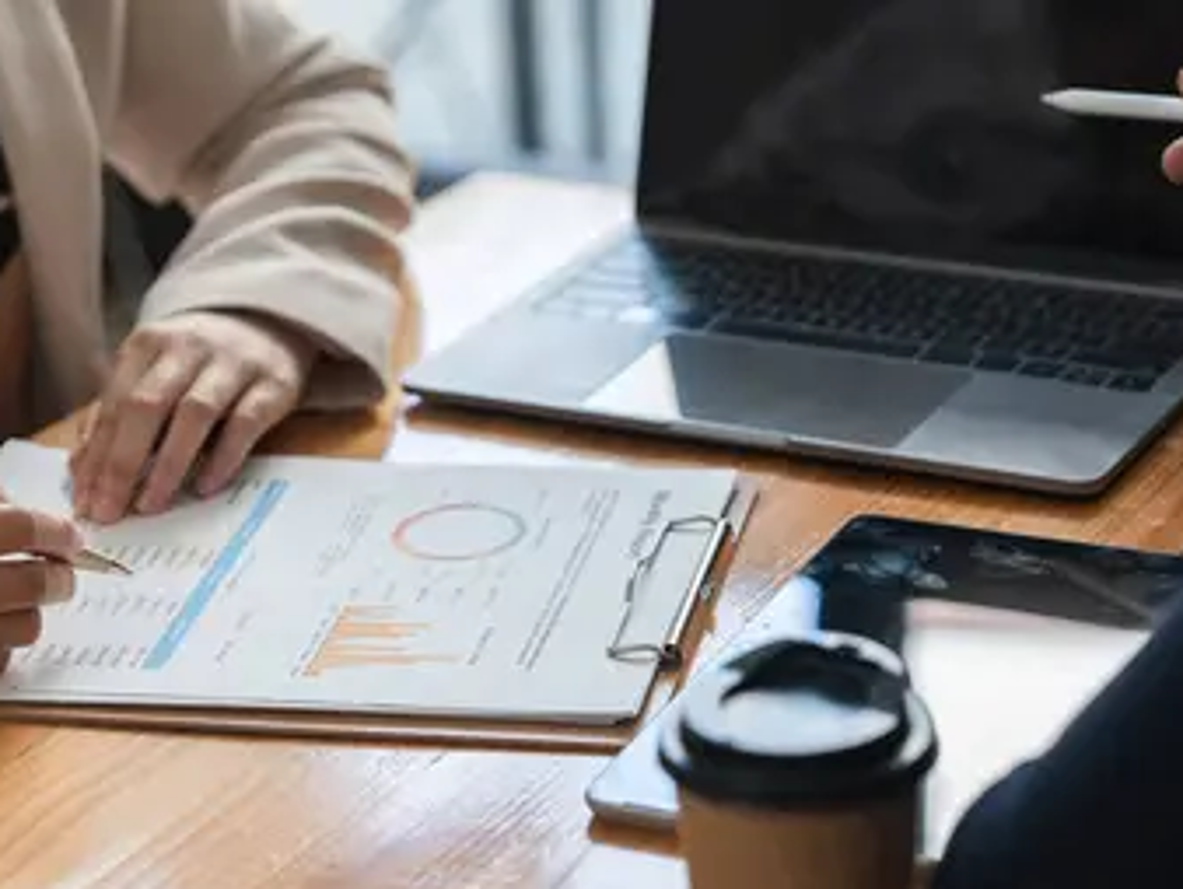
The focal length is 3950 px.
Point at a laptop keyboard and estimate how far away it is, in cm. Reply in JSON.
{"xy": [894, 313], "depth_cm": 169.3}
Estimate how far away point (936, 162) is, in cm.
173.8
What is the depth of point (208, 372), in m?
1.63
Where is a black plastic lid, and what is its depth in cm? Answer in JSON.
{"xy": [803, 726], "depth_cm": 114.7}
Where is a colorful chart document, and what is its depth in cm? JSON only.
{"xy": [379, 589], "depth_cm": 147.3}
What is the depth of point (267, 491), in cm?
158.2
